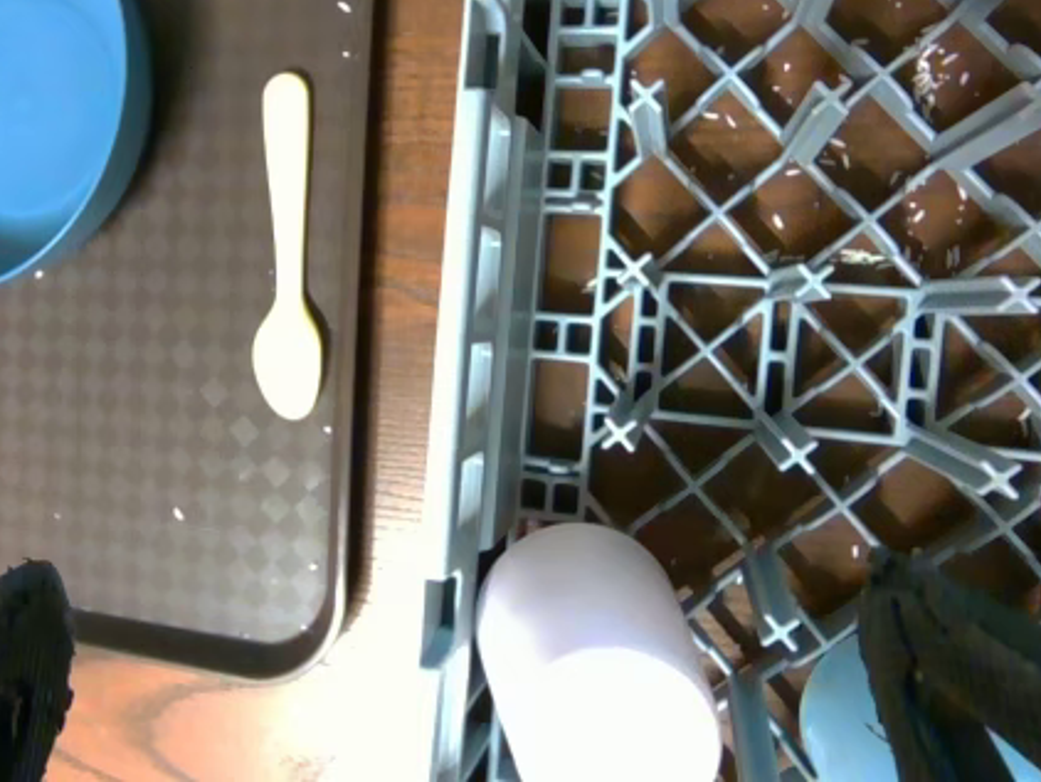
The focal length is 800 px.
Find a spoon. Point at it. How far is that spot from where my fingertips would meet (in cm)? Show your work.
Where the fingertips would meet: at (447, 628), depth ≈ 9.5 cm
Spoon: at (289, 351), depth ≈ 37.4 cm
Forward = object depth − fingertip depth = 37.4 − 9.5 = 27.9 cm
Right of the fingertips ≈ -7.4 cm
Down from the fingertips ≈ -2.7 cm
Straight-line distance = √(forward² + right² + down²) = √(27.9² + (-7.4)² + (-2.7)²) = 29.0 cm
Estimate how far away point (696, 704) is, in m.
0.215
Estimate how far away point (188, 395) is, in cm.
39.6
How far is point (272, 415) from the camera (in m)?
0.382
